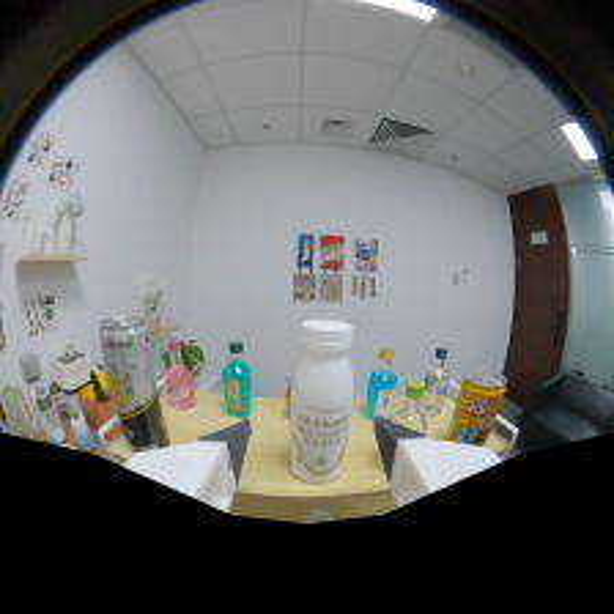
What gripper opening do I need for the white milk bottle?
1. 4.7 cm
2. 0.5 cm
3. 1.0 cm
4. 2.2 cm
1.
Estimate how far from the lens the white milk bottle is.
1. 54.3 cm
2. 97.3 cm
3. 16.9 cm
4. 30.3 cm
3.
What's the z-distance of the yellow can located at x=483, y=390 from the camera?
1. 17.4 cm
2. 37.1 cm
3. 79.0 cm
1.
